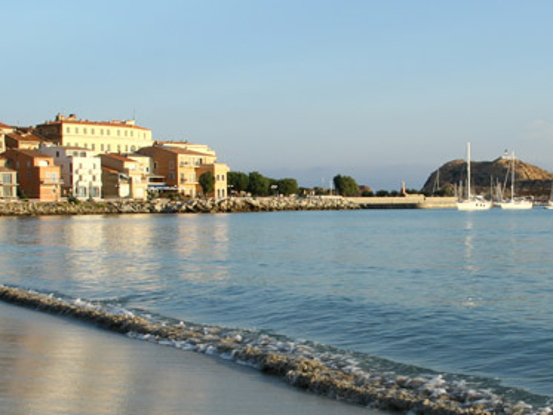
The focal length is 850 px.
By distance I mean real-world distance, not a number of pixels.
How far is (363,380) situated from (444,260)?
17748 millimetres

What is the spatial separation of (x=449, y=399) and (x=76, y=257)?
2153 cm

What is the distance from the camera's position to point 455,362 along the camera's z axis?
30.2ft

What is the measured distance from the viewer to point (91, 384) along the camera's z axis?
7.87 meters

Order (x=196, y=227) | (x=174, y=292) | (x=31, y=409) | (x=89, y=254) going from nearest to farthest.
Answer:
(x=31, y=409)
(x=174, y=292)
(x=89, y=254)
(x=196, y=227)

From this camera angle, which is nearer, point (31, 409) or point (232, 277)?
point (31, 409)

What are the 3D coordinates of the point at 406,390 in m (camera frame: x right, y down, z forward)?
(1.18, 1.66, 7.64)

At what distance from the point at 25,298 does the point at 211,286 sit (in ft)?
13.8

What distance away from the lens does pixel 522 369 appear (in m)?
8.65

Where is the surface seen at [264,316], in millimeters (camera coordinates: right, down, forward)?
(-163, 1710, 13550)

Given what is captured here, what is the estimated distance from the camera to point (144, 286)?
1825 centimetres

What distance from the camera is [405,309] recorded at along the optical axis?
13.9 meters

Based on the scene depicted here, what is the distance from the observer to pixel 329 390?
25.2 feet

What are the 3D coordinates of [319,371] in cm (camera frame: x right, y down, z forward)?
(42, 159, 829)

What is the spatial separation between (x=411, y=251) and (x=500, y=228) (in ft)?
80.8

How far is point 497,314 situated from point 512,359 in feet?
12.0

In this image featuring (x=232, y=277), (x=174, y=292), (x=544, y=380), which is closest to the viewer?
(x=544, y=380)

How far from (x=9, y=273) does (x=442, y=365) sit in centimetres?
1539

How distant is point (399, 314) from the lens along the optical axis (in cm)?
1321

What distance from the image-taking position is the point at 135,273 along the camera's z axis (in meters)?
21.5

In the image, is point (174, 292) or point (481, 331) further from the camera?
point (174, 292)

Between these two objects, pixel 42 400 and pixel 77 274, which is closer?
pixel 42 400

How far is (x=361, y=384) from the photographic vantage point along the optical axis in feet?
25.9
